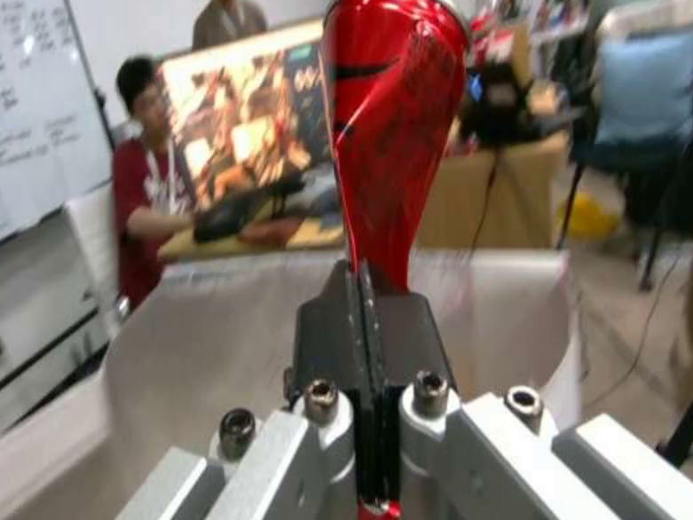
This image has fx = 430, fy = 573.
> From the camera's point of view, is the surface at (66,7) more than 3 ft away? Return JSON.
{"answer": true}
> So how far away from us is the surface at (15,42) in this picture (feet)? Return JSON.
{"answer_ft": 6.4}
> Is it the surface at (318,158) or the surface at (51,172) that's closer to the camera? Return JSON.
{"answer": "surface at (318,158)"}
